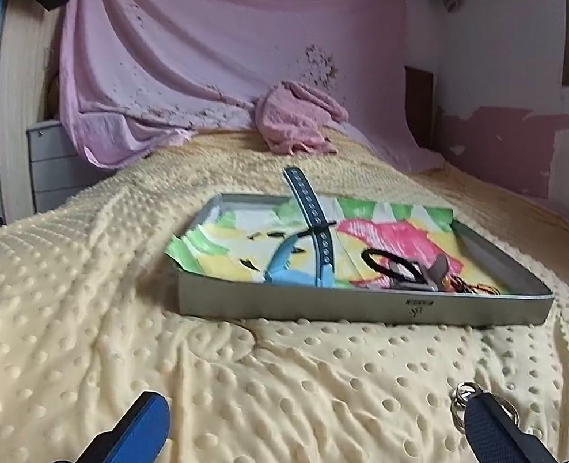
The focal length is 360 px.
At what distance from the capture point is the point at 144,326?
22.6cm

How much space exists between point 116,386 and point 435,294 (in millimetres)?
227

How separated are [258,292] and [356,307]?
0.072 metres

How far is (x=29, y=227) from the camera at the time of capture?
36.3 cm

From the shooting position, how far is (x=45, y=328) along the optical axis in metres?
0.193

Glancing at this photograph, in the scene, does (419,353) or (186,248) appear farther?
(186,248)

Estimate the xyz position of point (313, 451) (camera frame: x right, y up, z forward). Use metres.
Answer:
(0.012, -0.100, 0.140)

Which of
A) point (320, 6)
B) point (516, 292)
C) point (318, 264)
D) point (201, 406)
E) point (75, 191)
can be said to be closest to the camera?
point (201, 406)

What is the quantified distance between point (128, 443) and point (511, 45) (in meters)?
1.741

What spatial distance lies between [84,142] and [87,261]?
1087 millimetres

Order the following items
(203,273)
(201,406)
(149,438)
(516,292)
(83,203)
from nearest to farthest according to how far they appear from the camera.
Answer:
(149,438), (201,406), (203,273), (516,292), (83,203)

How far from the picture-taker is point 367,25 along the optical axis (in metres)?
1.599

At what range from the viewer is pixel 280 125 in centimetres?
119.8

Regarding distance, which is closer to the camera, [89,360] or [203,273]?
[89,360]

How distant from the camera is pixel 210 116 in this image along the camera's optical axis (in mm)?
1284

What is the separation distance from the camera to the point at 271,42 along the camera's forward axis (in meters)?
1.537

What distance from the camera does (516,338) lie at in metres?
0.243

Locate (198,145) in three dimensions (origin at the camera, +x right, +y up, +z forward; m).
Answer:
(-0.291, 0.298, 1.167)

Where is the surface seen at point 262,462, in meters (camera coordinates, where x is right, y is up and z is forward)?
(-0.012, -0.100, 0.132)

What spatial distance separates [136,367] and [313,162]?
841mm

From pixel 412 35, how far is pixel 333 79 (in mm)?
560

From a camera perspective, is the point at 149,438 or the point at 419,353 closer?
the point at 149,438

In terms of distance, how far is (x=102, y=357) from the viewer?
0.598 feet
